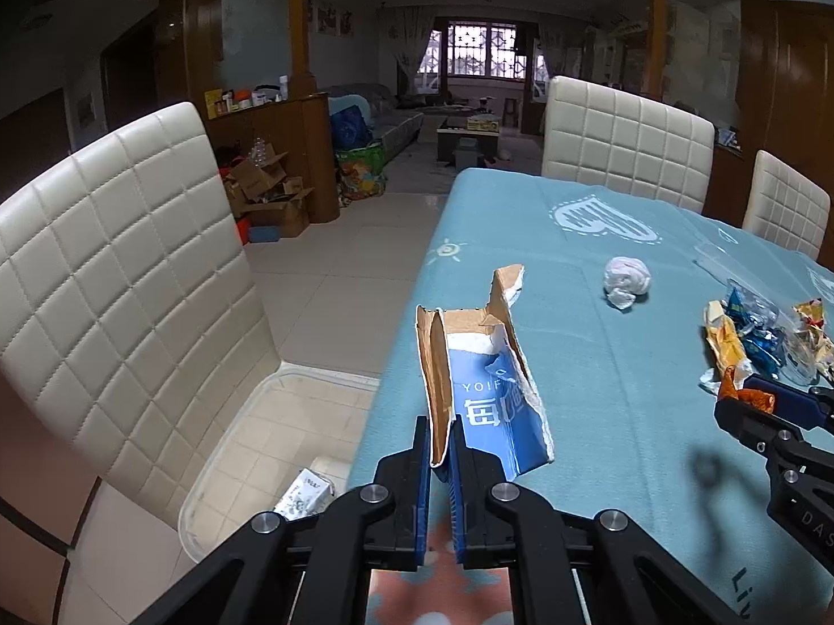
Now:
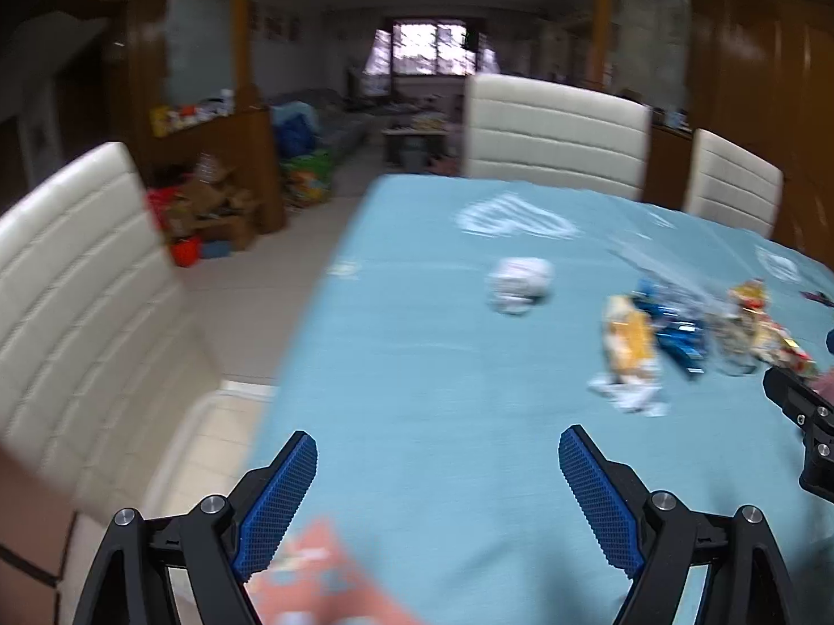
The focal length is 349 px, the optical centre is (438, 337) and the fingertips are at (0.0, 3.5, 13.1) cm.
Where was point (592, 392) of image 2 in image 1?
[702, 388]
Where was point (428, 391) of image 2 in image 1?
[558, 375]
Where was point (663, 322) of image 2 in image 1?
[751, 329]
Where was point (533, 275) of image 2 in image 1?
[639, 273]
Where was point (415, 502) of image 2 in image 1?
[563, 484]
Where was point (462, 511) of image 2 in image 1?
[607, 494]
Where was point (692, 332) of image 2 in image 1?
[773, 341]
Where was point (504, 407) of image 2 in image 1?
[628, 395]
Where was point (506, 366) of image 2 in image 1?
[625, 357]
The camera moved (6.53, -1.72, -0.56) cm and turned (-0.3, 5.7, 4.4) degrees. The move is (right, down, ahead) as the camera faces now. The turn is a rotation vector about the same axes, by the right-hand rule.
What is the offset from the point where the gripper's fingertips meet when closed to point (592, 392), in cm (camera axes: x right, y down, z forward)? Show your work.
In image 1: (702, 388)
Lens distortion: too large to triangulate
Estimated depth ≈ 23.0 cm
Right of the camera ≈ 11.0 cm
Down from the camera ≈ 4.0 cm
Offset = (right, down, depth) - fingertips = (11.0, 4.0, 23.0) - (0.0, 3.5, 13.1) = (11.0, 0.5, 9.9) cm
Would closing now pinch that exact spot? no
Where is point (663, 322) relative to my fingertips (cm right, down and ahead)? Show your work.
In image 1: (751, 329)
Lens distortion: too large to triangulate
Estimated depth ≈ 25.6 cm
Right of the camera ≈ 19.5 cm
Down from the camera ≈ -1.3 cm
Offset = (right, down, depth) - fingertips = (19.5, -1.3, 25.6) - (0.0, 3.5, 13.1) = (19.5, -4.8, 12.5) cm
Would closing now pinch that exact spot? no
